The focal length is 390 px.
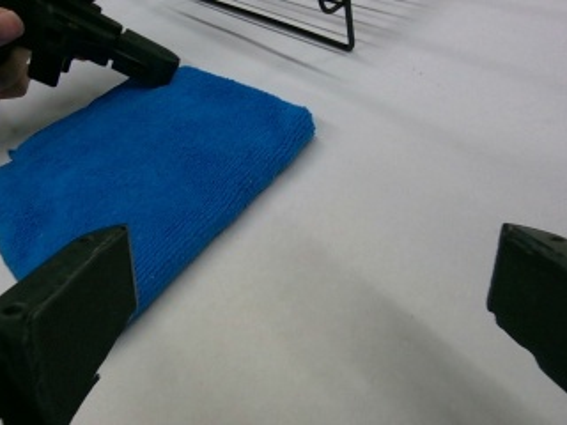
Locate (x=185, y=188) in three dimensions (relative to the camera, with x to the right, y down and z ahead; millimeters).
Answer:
(-50, -12, 193)

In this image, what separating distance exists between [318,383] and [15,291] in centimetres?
10.5

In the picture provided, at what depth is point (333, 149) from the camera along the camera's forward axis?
20.6cm

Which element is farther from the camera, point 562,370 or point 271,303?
point 271,303

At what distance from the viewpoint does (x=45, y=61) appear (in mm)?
237

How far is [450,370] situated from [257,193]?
114 mm

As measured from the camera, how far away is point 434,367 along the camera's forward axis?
0.435 ft

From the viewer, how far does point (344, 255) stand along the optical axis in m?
0.166

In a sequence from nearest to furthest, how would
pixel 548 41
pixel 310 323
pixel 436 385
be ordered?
1. pixel 436 385
2. pixel 310 323
3. pixel 548 41

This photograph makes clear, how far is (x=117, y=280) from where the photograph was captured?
0.080 meters

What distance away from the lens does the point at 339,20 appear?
0.285m

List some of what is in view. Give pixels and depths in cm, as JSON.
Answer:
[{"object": "cloth", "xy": [147, 167], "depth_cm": 20.9}]

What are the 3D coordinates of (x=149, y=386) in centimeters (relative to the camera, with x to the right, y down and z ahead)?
(-5.2, 6.8, 14.8)

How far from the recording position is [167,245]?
0.174 m

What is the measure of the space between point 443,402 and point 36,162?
0.250m

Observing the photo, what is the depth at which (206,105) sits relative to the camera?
0.234m

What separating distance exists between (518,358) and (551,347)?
0.208 ft

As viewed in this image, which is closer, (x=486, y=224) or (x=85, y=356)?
(x=85, y=356)
